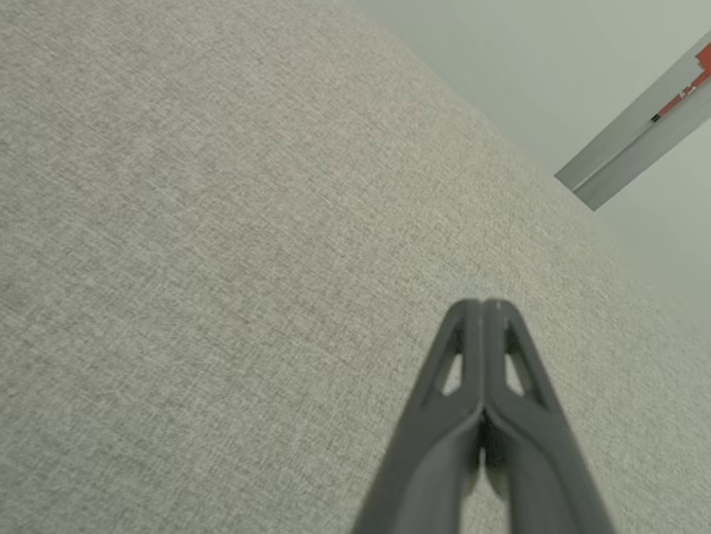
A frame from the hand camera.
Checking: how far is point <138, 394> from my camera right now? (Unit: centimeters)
about 17.5 centimeters
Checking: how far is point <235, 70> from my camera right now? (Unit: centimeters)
about 28.5 centimeters
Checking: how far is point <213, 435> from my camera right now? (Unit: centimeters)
about 17.8 centimeters
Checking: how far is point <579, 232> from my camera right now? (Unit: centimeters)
about 38.4 centimeters
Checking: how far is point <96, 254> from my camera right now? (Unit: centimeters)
about 19.5 centimeters
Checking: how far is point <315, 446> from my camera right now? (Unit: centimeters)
about 19.1 centimeters
